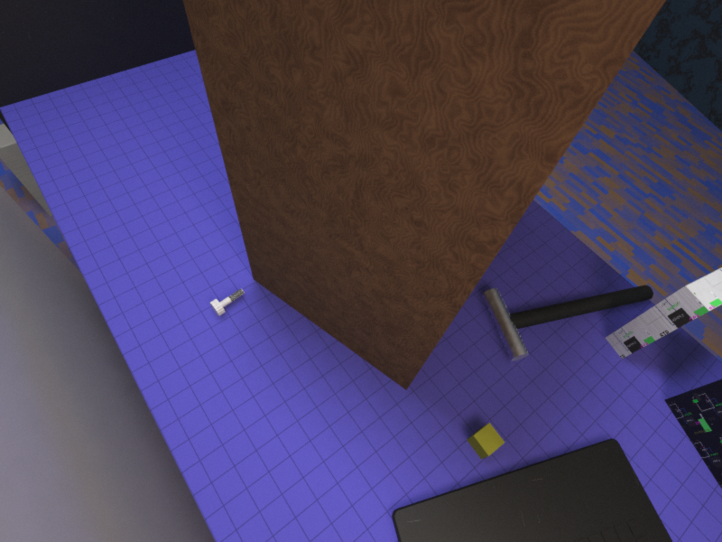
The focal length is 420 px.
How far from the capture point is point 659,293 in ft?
5.704

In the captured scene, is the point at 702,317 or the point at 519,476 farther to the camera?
the point at 702,317

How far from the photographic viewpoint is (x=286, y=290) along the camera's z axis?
0.599 metres

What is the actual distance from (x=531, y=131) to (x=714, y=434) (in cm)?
57.9

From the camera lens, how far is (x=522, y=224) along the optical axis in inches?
30.11

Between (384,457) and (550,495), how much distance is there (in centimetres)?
21.2

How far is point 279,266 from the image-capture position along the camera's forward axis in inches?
21.81

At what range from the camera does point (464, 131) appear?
0.241 meters

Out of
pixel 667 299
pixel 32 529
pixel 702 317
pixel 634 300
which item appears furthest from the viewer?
pixel 702 317

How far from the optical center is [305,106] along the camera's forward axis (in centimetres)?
30.7

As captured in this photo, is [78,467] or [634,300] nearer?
[78,467]

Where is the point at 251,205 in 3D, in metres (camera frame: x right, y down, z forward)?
(-0.125, -0.074, 0.477)

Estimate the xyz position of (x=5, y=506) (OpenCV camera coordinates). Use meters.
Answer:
(-0.290, 0.192, 0.342)

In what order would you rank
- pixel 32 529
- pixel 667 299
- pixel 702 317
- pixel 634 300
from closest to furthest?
1. pixel 32 529
2. pixel 667 299
3. pixel 634 300
4. pixel 702 317

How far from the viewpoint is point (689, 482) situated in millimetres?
557

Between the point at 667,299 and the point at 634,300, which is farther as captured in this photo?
the point at 634,300

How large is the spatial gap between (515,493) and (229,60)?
1.845 ft

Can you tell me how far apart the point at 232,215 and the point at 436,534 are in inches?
21.81

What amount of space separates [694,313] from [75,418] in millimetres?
822

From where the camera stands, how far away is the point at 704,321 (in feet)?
5.536

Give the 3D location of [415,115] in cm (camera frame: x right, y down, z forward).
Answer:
(3.3, -9.4, 25.3)

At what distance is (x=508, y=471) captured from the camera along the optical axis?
0.541 meters

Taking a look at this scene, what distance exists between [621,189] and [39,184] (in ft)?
7.420
